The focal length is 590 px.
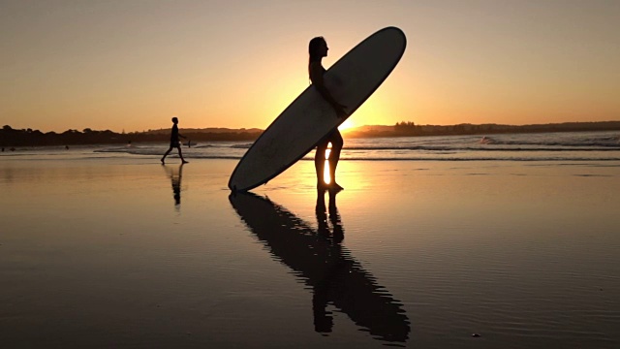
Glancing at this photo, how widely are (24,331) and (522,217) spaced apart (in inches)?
162

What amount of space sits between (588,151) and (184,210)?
14335mm

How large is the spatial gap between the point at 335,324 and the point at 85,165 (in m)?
14.8

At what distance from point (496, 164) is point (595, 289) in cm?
1034

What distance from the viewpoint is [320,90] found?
7641 millimetres

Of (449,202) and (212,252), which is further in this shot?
(449,202)

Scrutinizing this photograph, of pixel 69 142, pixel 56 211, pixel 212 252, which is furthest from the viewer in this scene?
pixel 69 142

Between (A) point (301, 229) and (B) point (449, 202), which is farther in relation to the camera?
(B) point (449, 202)

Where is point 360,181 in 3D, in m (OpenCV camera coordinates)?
(0.80, 0.11, 9.38)

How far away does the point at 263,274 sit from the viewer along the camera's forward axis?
10.4 ft

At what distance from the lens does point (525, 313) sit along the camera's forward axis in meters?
2.39

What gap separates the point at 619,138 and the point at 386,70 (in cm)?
1672

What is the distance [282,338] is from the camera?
216cm

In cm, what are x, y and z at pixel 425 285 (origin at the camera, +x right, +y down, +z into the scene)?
(56, 54, 288)

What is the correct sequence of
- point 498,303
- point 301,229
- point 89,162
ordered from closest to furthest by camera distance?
point 498,303 → point 301,229 → point 89,162

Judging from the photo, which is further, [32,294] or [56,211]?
[56,211]

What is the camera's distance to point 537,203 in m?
6.09

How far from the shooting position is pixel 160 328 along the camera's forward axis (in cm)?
228

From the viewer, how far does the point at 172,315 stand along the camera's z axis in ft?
8.01

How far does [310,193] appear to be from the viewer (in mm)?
7832

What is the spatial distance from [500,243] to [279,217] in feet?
7.53

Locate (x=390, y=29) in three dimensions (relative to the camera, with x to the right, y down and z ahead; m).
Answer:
(1.11, -1.98, 8.14)

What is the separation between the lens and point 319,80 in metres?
7.70
